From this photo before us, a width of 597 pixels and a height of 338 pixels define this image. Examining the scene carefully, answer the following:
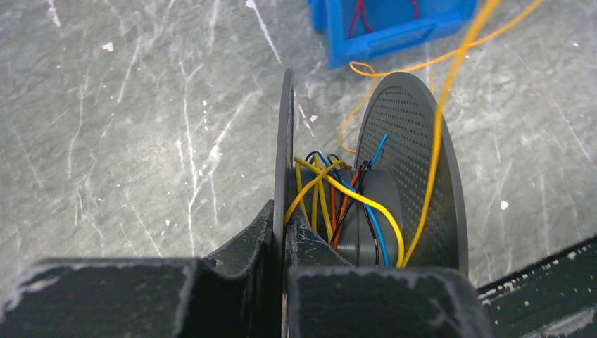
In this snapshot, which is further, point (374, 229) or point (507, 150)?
point (507, 150)

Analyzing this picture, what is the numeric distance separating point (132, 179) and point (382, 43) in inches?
12.38

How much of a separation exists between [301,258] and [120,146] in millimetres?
346

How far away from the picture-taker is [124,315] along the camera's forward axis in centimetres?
3.1

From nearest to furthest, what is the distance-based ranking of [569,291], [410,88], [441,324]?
[441,324]
[410,88]
[569,291]

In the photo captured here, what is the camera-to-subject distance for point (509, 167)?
0.354 meters

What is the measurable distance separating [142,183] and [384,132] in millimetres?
288

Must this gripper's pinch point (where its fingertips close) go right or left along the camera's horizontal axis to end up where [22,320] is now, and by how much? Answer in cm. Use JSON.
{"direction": "left", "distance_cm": 2.2}

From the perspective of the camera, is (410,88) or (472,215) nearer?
(410,88)

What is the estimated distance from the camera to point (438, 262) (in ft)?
0.378

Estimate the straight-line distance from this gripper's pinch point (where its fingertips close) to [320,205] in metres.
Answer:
0.019

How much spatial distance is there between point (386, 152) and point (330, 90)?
204 mm

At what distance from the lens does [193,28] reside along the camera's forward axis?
0.363 m

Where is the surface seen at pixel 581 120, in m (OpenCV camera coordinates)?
(0.339, -0.061, 0.359)

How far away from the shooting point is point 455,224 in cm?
10.7

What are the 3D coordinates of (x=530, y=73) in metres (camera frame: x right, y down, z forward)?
(0.282, -0.118, 0.363)

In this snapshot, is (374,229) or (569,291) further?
(569,291)

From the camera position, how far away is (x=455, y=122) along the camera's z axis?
1.173 feet

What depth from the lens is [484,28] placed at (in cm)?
36.7

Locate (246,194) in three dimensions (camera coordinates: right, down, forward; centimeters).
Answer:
(-5.8, 2.7, 34.9)

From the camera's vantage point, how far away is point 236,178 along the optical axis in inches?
13.78

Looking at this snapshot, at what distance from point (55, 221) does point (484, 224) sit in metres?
0.494

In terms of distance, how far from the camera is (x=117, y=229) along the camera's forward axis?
0.344m

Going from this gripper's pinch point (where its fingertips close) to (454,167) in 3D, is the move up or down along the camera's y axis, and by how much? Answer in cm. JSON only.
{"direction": "up", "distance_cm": 1.9}

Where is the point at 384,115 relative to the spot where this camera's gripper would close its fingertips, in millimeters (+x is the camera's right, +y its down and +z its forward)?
(58, -50, 32)

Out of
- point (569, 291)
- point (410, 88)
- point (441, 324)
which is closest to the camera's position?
point (441, 324)

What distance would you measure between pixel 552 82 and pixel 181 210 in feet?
1.529
